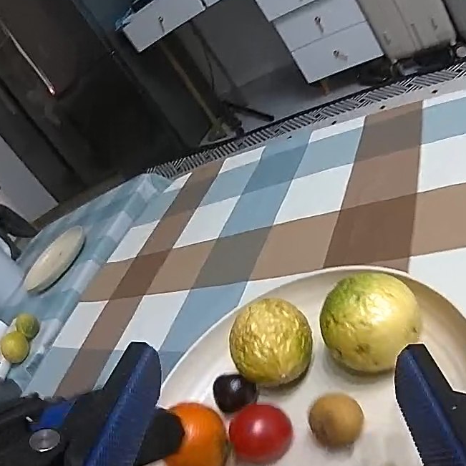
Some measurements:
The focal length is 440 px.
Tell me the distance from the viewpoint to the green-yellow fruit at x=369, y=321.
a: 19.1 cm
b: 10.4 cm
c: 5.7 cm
a
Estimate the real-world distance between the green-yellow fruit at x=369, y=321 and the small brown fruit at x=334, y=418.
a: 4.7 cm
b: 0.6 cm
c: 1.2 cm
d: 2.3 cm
a
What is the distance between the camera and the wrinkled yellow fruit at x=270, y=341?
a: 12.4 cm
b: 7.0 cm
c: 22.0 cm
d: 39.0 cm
c
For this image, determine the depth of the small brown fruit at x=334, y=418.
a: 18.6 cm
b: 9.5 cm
a
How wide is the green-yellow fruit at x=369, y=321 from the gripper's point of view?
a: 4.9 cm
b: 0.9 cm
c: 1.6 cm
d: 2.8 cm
a
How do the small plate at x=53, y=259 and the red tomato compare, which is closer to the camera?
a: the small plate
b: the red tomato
b
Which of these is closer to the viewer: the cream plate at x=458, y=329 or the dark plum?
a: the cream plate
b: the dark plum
a
